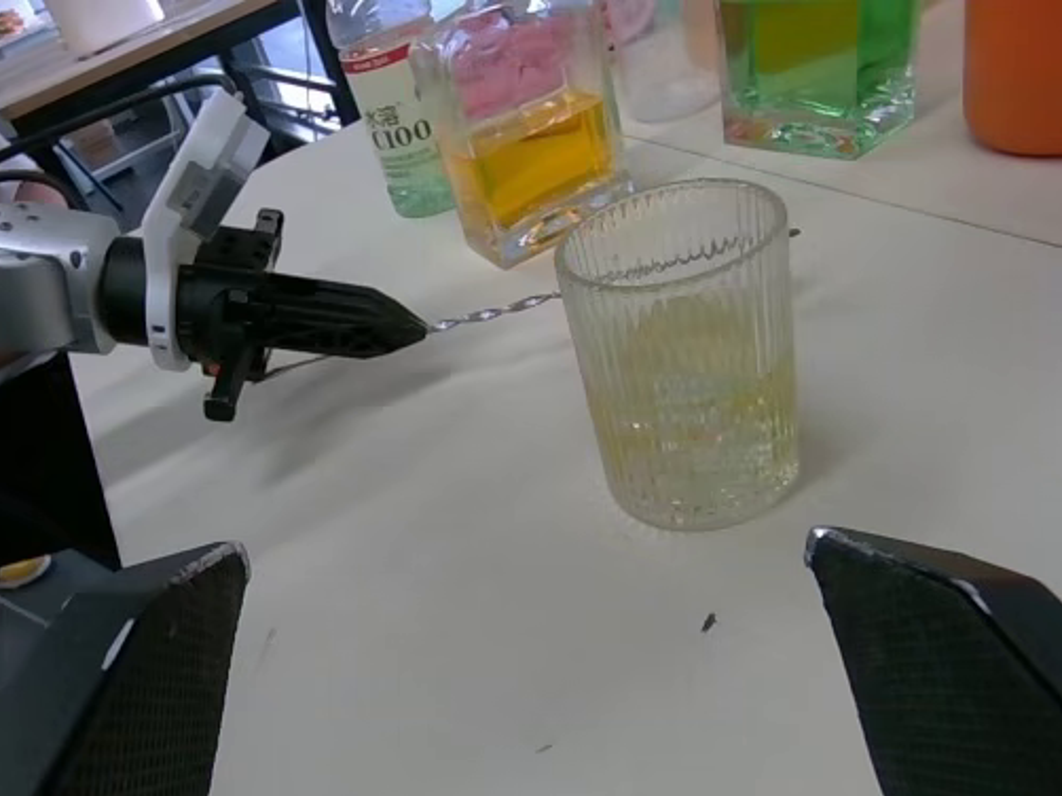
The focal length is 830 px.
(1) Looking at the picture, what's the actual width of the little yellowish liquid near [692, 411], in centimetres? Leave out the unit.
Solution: 6.4
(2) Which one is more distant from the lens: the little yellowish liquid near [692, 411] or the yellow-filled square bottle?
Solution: yellow-filled square bottle
